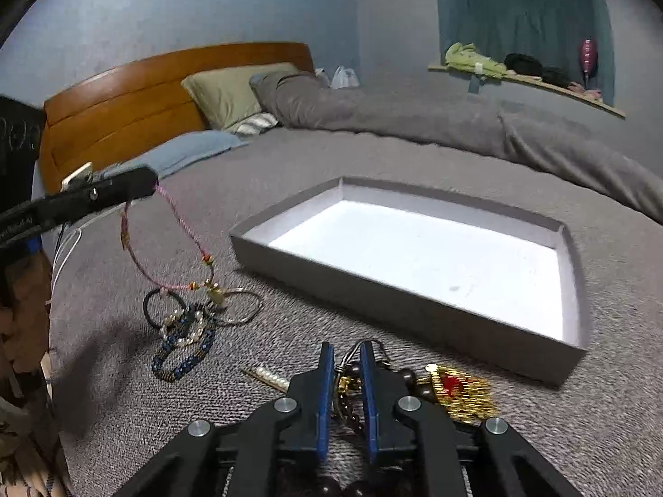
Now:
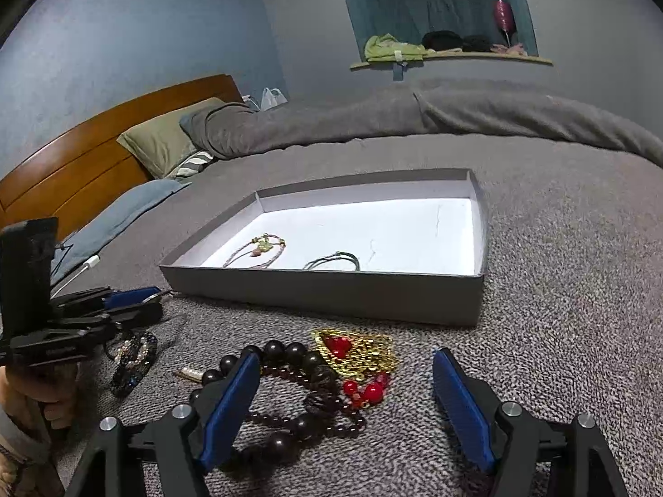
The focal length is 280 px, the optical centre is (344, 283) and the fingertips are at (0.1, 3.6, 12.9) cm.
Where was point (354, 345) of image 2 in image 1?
[465, 388]
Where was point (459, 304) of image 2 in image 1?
[555, 367]
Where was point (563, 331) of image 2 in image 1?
[619, 408]
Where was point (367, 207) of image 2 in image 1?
[455, 228]
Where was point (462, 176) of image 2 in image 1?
[554, 228]
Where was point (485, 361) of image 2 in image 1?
[564, 423]
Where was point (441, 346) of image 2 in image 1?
[534, 402]
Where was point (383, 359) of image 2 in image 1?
[490, 407]
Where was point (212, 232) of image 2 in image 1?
[290, 209]
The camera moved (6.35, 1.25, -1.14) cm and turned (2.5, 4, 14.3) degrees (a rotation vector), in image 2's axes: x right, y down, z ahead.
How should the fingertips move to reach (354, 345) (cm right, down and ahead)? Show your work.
Match in image 1: (465, 388)
Lens distortion: too large to triangulate
Depth ~ 15.3 cm
Right of the camera = (x - centre x) * depth / focal length = (354 - 344) * 15.3 / 280 = 0.5 cm
Down from the camera = (y - centre y) * depth / focal length = (345 - 283) * 15.3 / 280 = 3.4 cm
Offset = (right, down, depth) - fingertips = (0.5, 3.4, 15.3) - (0.1, 3.6, 12.9) = (0.4, -0.2, 2.4) cm
Would the fingertips close on that exact spot? no
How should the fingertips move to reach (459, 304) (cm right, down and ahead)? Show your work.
Match in image 1: (555, 367)
Lens distortion: too large to triangulate
Depth ~ 13.9 cm
Right of the camera ~ 6.1 cm
Down from the camera ~ 1.1 cm
Offset = (right, down, depth) - fingertips = (6.1, 1.1, 13.9) - (0.1, 3.6, 12.9) = (6.0, -2.5, 1.0) cm
Would the fingertips close on that exact spot? no
